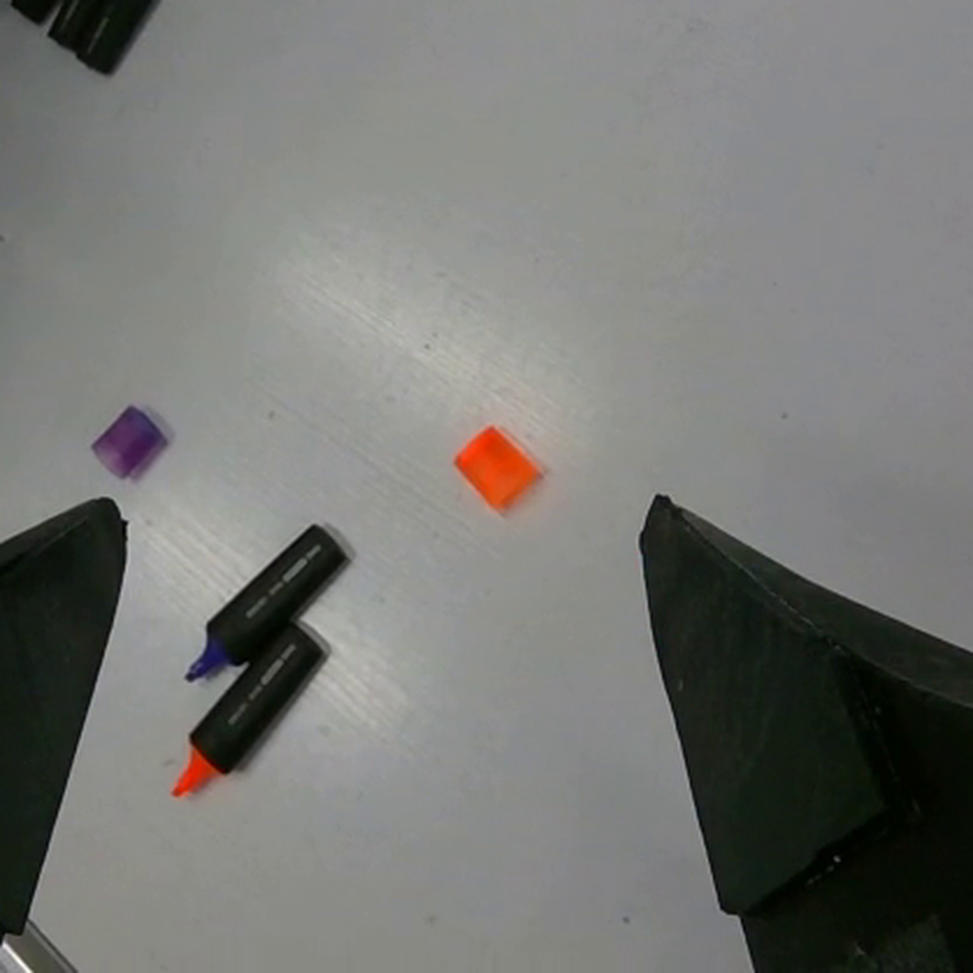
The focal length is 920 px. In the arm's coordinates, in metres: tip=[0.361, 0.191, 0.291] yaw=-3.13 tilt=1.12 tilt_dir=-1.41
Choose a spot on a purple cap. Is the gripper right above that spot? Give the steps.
Purple cap: pixel (131, 440)
Where the gripper would land: (583, 582)
Offset right in the image ~ -0.229 m
Offset up in the image ~ 0.074 m
Image right, in the arm's axes = (cos(yaw), sin(yaw)) = (cos(-3.13), sin(-3.13)) = (-1.000, -0.012)
Image up, in the arm's axes = (-sin(yaw), cos(yaw)) = (0.012, -1.000)
Move = offset right * image right + offset up * image up = -0.229 * (-1.000, -0.012) + 0.074 * (0.012, -1.000) = (0.230, -0.071) m
Target = tip + move = (0.361, 0.191) + (0.230, -0.071) = (0.591, 0.120) m
Length of the move = sqrt(0.230**2 + (-0.071)**2) = 0.241 m
Lined up (within 0.02 m)? 0.241 >= 0.02, so no
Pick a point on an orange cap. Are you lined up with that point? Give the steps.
Orange cap: pixel (493, 463)
Where the gripper would land: (583, 582)
Offset right in the image ~ -0.038 m
Offset up in the image ~ 0.053 m
Image right, in the arm's axes = (cos(yaw), sin(yaw)) = (cos(-3.13), sin(-3.13)) = (-1.000, -0.012)
Image up, in the arm's axes = (-sin(yaw), cos(yaw)) = (0.012, -1.000)
Move = offset right * image right + offset up * image up = -0.038 * (-1.000, -0.012) + 0.053 * (0.012, -1.000) = (0.039, -0.053) m
Target = tip + move = (0.361, 0.191) + (0.039, -0.053) = (0.400, 0.138) m
Length of the move = sqrt(0.039**2 + (-0.053)**2) = 0.066 m
Lined up (within 0.02 m)? 0.066 >= 0.02, so no
